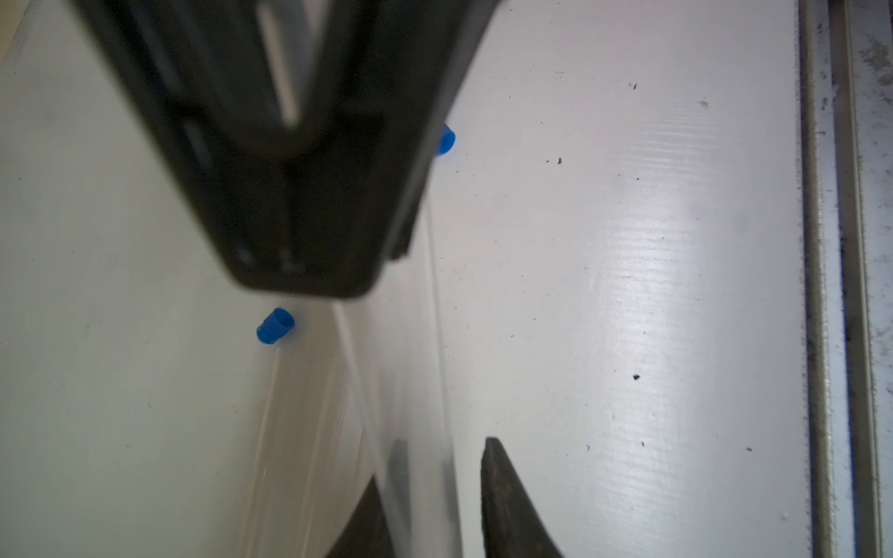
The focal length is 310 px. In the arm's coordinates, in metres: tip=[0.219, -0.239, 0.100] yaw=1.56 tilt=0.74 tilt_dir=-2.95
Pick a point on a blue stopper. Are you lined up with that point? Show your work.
Blue stopper: pixel (277, 324)
Where the gripper would land if it went straight down: (474, 412)
Error right in the image ≈ -0.124 m
Error up in the image ≈ 0.050 m
Image right, in the arm's axes = (cos(yaw), sin(yaw)) = (cos(1.56), sin(1.56)) = (0.011, 1.000)
Image up, in the arm's axes = (-sin(yaw), cos(yaw)) = (-1.000, 0.011)
Move = error right × image right + error up × image up = -0.124 × (0.011, 1.000) + 0.050 × (-1.000, 0.011) = (-0.051, -0.123) m
Target = tip + move = (0.219, -0.239) + (-0.051, -0.123) = (0.168, -0.362) m
Length of the move = √((-0.051)² + (-0.123)²) = 0.133 m
Lined up (within 0.02 m)? 0.133 ≥ 0.02, so no
